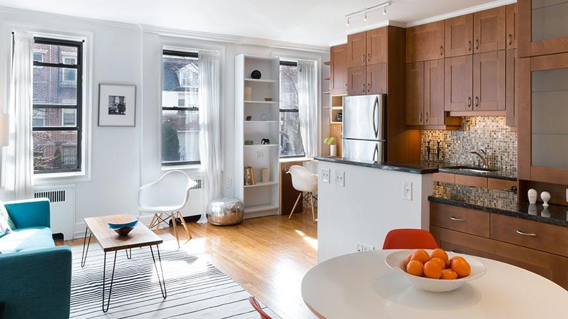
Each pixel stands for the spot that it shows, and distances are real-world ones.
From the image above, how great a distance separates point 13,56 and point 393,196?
4.76 meters

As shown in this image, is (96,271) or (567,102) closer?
(567,102)

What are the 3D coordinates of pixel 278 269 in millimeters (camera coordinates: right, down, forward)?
(-42, 1147, 4558)

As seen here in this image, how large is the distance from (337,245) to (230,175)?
3.25 metres

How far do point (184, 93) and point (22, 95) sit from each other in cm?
200

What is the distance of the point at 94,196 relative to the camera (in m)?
5.93

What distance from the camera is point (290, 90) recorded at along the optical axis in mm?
7500

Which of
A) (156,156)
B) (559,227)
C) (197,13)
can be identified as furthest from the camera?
(156,156)

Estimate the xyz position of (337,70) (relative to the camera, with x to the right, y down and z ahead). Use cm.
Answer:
(84, -136, 671)

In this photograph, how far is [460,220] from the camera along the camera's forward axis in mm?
2836

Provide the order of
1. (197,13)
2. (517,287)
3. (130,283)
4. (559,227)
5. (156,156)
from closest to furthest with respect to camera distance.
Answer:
1. (517,287)
2. (559,227)
3. (130,283)
4. (197,13)
5. (156,156)

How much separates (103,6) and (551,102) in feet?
15.5

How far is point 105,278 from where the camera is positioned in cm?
429

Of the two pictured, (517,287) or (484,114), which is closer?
(517,287)

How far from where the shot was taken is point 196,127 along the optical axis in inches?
268

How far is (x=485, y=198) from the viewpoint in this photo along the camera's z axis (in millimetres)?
2864

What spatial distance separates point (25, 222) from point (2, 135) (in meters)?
0.99

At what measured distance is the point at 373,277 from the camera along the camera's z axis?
1.79m

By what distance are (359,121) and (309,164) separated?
5.98 feet

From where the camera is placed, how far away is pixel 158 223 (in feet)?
20.7

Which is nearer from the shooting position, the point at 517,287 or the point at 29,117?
the point at 517,287

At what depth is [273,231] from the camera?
625cm

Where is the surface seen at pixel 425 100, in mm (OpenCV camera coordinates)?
(1830, -763, 5492)
